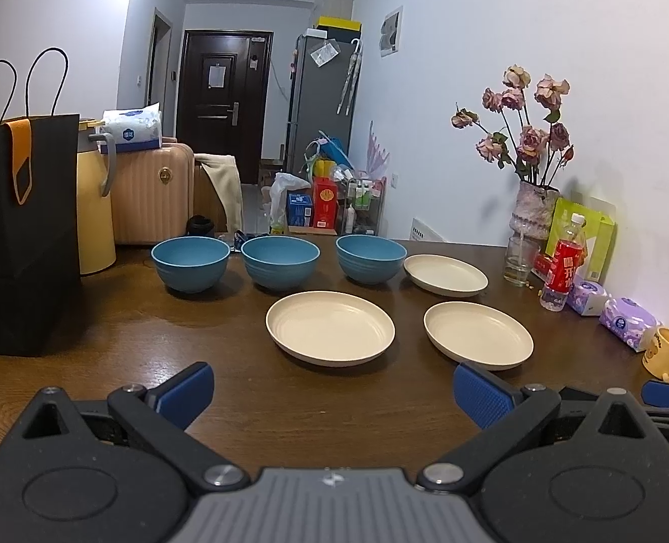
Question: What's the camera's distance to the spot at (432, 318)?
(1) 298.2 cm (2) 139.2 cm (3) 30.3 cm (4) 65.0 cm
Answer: 4

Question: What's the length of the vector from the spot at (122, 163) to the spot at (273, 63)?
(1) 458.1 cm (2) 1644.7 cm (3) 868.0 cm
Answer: 1

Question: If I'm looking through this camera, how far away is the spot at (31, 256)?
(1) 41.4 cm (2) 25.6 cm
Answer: 1

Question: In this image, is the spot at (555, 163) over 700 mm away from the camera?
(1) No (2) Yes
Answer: 2

